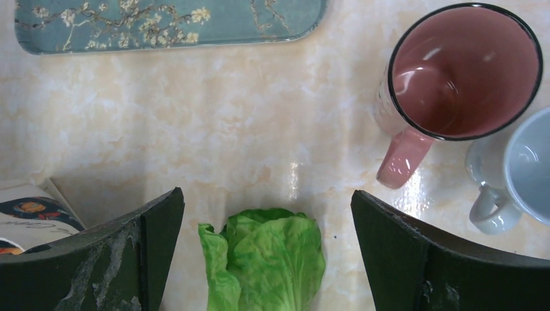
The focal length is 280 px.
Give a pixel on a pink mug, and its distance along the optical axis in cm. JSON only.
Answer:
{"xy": [464, 71], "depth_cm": 22.9}

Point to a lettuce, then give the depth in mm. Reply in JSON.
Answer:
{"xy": [266, 259], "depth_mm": 248}

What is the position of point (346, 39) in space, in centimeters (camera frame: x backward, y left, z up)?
(-30.6, -7.8, 12.9)

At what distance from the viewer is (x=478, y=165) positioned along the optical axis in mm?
245

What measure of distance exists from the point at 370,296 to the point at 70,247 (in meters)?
0.305

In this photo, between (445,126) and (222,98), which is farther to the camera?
(222,98)

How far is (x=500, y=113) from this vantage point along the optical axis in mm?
179

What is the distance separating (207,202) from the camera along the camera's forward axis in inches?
13.72

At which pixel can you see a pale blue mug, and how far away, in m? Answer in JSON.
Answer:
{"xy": [519, 172], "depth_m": 0.252}

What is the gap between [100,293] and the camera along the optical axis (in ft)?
0.250

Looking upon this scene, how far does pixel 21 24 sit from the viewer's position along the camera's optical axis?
15.97 inches

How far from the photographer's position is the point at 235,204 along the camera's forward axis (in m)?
0.340

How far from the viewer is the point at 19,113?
425mm

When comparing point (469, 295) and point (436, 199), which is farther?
point (436, 199)

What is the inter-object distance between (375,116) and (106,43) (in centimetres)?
36.5

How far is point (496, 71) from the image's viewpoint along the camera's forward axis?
190 millimetres

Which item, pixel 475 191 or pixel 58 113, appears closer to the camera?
pixel 475 191

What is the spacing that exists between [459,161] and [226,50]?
0.938 ft

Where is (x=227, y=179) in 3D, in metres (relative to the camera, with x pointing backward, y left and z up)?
(-0.342, 0.057, -0.026)

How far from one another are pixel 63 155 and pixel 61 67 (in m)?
0.129
